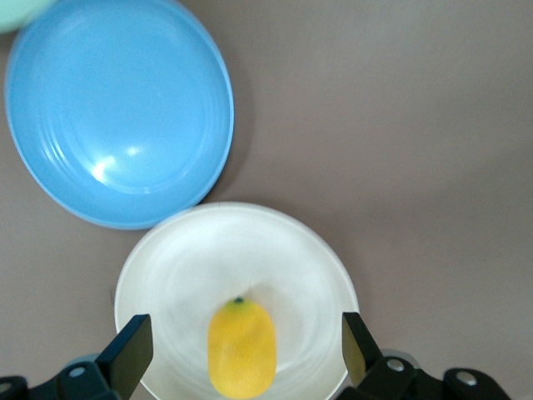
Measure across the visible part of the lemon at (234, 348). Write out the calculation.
True size ~ 5.6 cm
Edges: (207, 348), (276, 348)
Apparent size = 276 - 207 = 69 px
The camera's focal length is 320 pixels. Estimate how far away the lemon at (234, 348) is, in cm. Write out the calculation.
Depth = focal length * true size / apparent size = 320 * 5.6 / 69 = 26.0 cm
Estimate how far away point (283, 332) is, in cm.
30.4
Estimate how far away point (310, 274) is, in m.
0.289
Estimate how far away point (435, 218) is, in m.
0.289
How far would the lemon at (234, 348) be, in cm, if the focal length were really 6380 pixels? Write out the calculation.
Depth = focal length * true size / apparent size = 6380 * 5.6 / 69 = 517.8 cm
